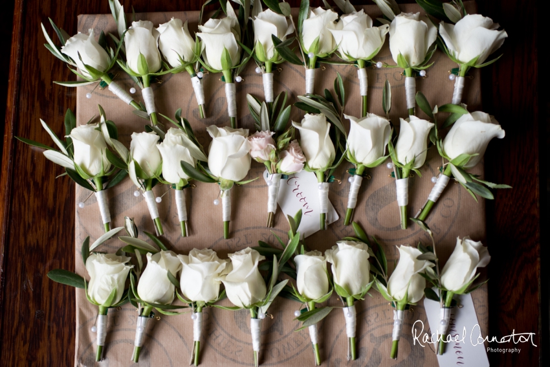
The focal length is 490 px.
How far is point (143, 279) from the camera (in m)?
0.347
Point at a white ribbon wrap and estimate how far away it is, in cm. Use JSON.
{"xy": [273, 191], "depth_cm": 35.7}
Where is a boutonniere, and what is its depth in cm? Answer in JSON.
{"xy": [322, 138], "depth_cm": 34.5}
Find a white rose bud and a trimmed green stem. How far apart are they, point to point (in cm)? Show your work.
White rose bud: pixel (472, 37), depth ~ 34.9 cm
Trimmed green stem: pixel (444, 335), depth ~ 35.6 cm
Difference in the image plane ~ 21.4 cm
Depth difference = 35.6 - 34.9 = 0.7 cm
Distance = sqrt(difference in the image plane**2 + depth difference**2) = sqrt(21.4**2 + 0.7**2) = 21.4 cm
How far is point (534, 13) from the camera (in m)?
0.378
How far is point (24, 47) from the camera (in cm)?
39.2
